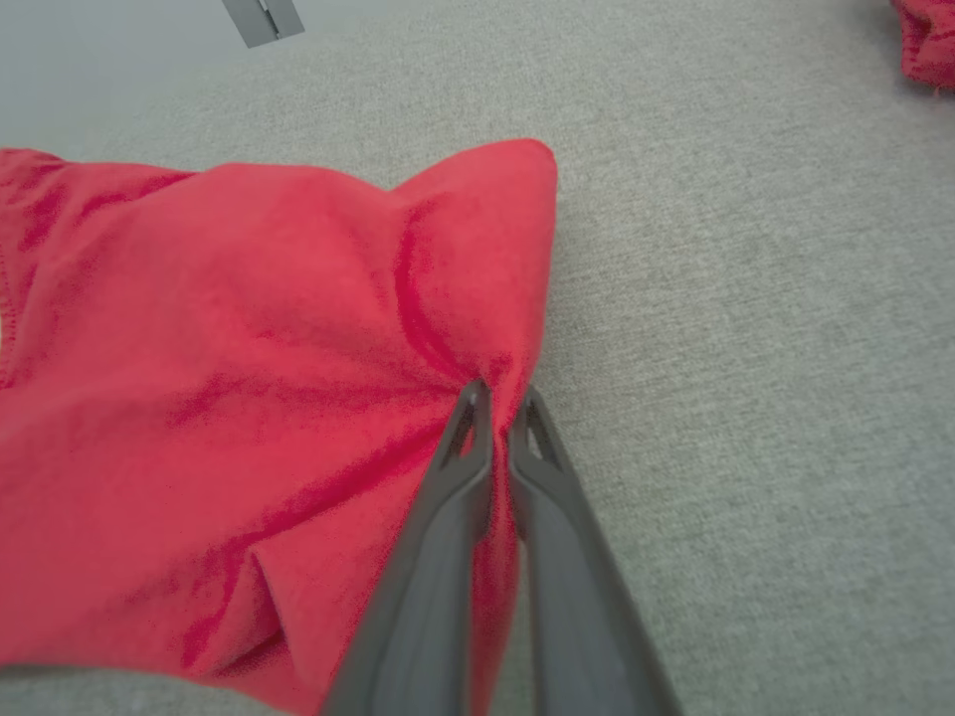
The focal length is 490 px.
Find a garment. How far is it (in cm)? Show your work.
Position in the image: (195, 378)
Opposite edges: (179, 677), (211, 170)
Size in the image = sqrt((211 - 179)^2 + (677 - 170)^2) = 508 px
Physical size ≈ 13.3 cm
Distance = focal length * physical size / size in the image = 490 * 13.3 / 508 = 12.8 cm
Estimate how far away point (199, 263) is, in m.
0.13
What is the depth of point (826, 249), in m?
0.14
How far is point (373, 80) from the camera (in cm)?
24.4
